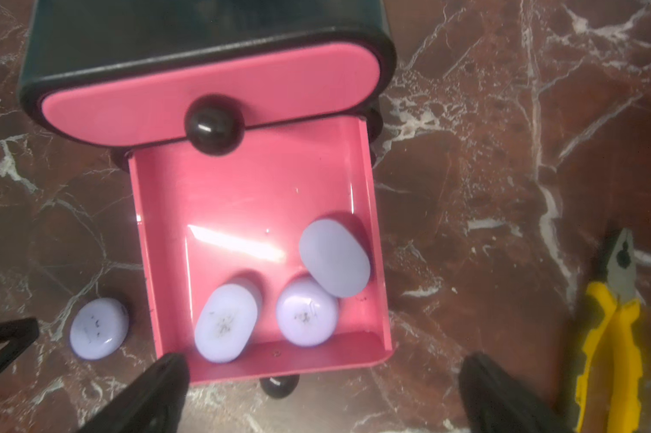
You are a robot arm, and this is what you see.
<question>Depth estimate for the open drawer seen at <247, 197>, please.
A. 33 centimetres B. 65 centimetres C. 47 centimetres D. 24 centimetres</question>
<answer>D</answer>
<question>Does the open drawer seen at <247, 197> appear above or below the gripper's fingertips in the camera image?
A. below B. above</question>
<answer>B</answer>
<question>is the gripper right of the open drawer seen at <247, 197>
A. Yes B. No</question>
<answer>A</answer>
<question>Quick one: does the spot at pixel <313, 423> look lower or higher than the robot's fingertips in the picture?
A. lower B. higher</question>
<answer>A</answer>
